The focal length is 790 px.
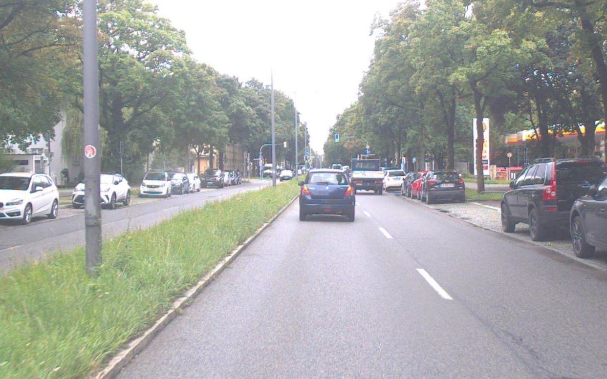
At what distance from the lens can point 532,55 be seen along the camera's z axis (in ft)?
122

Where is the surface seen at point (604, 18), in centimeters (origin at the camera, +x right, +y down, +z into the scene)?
(921, -500, 2362)

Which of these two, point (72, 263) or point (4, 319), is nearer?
point (4, 319)

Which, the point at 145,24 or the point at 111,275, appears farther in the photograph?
the point at 145,24

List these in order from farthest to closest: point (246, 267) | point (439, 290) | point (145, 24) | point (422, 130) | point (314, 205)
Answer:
point (422, 130) > point (145, 24) > point (314, 205) > point (246, 267) > point (439, 290)

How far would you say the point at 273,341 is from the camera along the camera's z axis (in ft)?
23.5

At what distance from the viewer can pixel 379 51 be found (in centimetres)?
4802

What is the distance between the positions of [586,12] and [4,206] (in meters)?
18.2

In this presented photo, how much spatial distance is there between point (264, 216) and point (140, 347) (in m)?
14.3

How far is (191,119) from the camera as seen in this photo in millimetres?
76919

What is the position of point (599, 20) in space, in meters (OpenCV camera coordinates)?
(9.05, -4.92, 23.63)

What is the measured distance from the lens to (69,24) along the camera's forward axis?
35.4 metres

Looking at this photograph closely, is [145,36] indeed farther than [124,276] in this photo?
Yes

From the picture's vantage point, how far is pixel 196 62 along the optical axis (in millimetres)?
49238

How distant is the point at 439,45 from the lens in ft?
117

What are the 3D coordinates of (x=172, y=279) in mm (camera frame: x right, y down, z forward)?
(-1409, 923, 8597)

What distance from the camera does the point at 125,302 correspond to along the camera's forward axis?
7.09 m

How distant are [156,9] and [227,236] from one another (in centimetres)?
4173

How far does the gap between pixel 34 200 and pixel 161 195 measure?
2254 cm

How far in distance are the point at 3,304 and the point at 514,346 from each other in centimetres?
436

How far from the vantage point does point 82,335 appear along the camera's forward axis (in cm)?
579

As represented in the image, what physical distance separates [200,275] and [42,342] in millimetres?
4451

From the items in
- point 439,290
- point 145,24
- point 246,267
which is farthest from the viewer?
point 145,24
